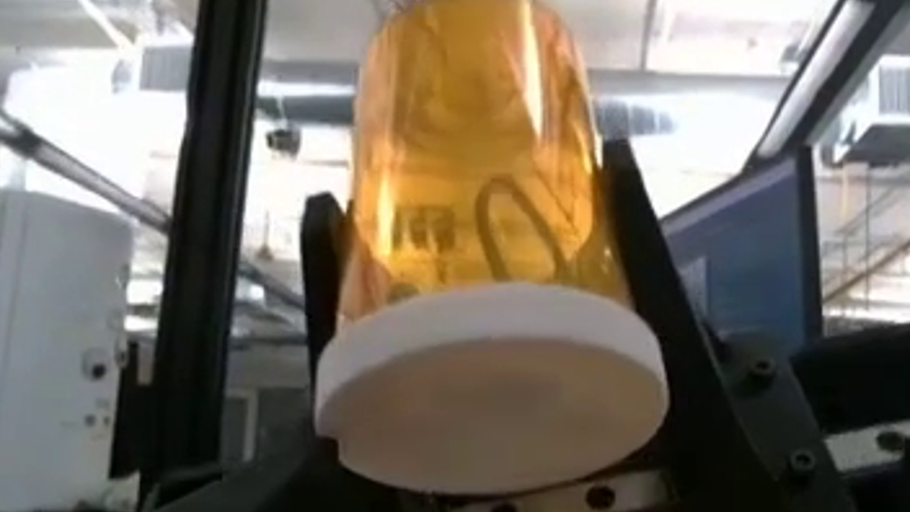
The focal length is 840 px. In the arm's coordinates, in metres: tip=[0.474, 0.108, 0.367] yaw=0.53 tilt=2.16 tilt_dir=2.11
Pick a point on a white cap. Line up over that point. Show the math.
White cap: pixel (489, 389)
Spot straight below the gripper: (624, 474)
Offset right in the picture ≈ -0.017 m
Offset up in the picture ≈ -0.013 m, ignoring height (the point only appears above the landing spot because of the viewpoint)
Picture right, in the arm's axes = (cos(yaw), sin(yaw)) = (cos(0.53), sin(0.53)) = (0.863, 0.506)
Picture up, in the arm's axes = (-sin(yaw), cos(yaw)) = (-0.506, 0.863)
Move = offset right × picture right + offset up × picture up = -0.017 × (0.863, 0.506) + (-0.013) × (-0.506, 0.863) = (-0.008, -0.020) m
New position = tip + move = (0.474, 0.108) + (-0.008, -0.020) = (0.466, 0.088) m
Distance to move = √((-0.008)² + (-0.020)²) = 0.022 m
Lined up to begin with (within 0.02 m)? 0.022 ≥ 0.02, so no
